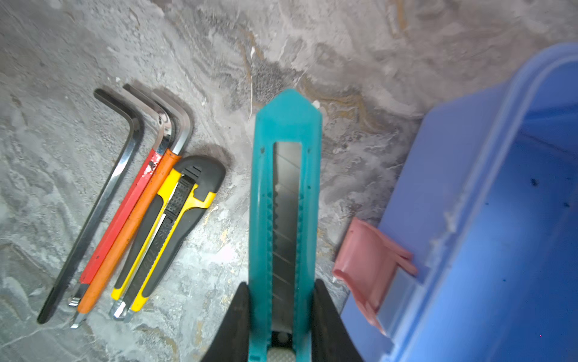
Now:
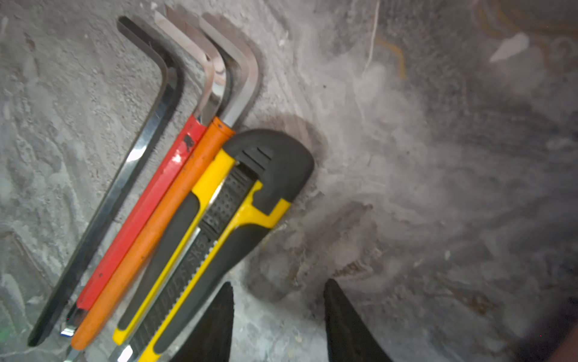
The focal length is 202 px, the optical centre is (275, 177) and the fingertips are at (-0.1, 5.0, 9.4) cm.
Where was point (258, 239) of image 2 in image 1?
[200, 216]
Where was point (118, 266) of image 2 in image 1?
[111, 248]
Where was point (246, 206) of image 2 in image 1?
[190, 198]
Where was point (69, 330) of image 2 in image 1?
[74, 301]
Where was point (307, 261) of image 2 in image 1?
[232, 225]
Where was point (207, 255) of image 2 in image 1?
[171, 230]
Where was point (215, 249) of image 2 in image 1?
[175, 225]
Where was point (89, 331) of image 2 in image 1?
[91, 297]
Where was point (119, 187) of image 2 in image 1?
[105, 197]
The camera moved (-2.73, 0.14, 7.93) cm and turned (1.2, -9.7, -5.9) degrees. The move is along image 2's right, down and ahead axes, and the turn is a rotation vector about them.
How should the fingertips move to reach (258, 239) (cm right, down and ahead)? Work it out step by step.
Same point in image 1: (200, 216)
Lens distortion: small, but non-square pixels can throw off triangulation
Estimated depth ~ 8.9 cm
Right of the camera ~ -0.7 cm
Down from the camera ~ 2.6 cm
From the fingertips = (right, down, depth) - fingertips = (-0.7, 2.6, 8.9) - (-0.1, 5.0, 9.4) = (-0.6, -2.4, -0.5) cm
Would closing now pinch that exact spot? no
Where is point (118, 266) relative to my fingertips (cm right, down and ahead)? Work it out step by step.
Same point in image 1: (111, 248)
Lens distortion: small
With the camera's turn undone = (111, 248) rotated by (-1.2, 9.7, 5.9) degrees = (155, 231)
Parallax in x = 155 - 118 = 37 px
Pixels from centre = 155 - 275 = -120 px
Depth = (focal length * move right - pixels from centre * move ahead) / parallax = (202 * (-2.73) - (-120) * 7.93) / 37 = (-551.46 - (-951.6)) / 37 = 400.14 / 37 = 10.8 cm
Right of the camera ~ -8.3 cm
Down from the camera ~ 4.5 cm
From the fingertips = (right, down, depth) - fingertips = (-8.3, 4.5, 10.8) - (-0.1, 5.0, 9.4) = (-8.2, -0.5, 1.4) cm
Would closing now pinch that exact spot? no
